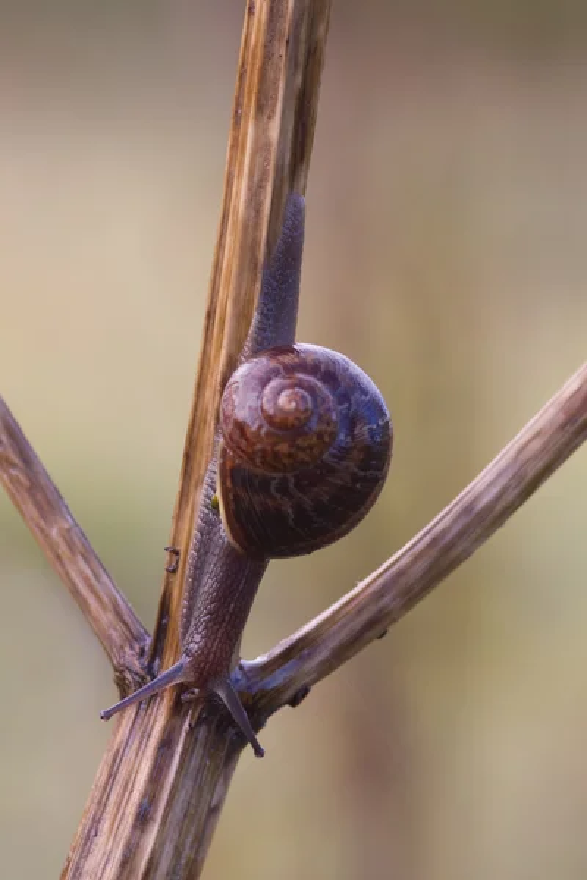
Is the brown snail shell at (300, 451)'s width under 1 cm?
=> no
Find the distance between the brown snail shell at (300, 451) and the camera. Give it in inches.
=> 7.0 in.
